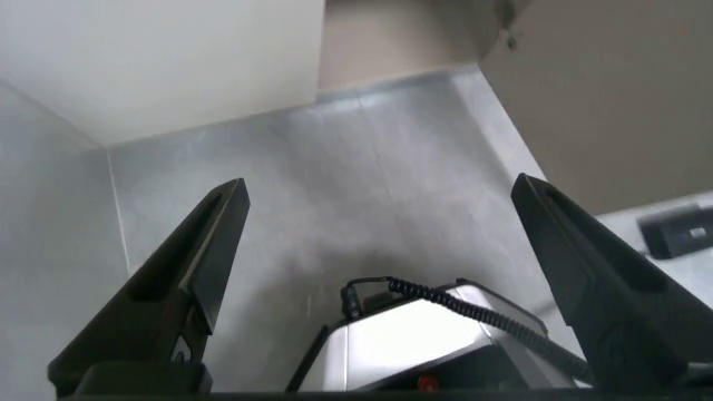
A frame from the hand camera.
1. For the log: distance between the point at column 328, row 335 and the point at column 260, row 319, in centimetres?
25.7 centimetres
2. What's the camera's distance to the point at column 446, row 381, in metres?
0.533 metres
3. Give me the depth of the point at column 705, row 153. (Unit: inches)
18.5 inches
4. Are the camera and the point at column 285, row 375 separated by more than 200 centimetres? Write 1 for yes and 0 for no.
0
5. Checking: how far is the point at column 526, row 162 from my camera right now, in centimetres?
89.9 centimetres
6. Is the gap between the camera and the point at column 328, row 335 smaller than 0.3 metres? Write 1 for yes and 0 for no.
0
